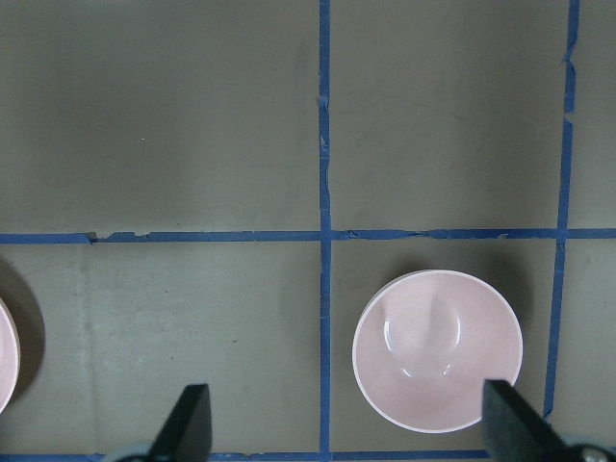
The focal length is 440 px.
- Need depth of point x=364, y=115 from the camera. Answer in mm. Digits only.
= 427
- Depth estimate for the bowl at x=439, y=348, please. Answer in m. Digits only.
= 0.456
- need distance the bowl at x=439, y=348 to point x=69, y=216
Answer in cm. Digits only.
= 39.3
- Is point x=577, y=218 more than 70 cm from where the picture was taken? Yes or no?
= No.
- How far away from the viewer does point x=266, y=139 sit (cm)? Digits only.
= 42.9
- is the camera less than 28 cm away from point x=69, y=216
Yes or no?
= No.
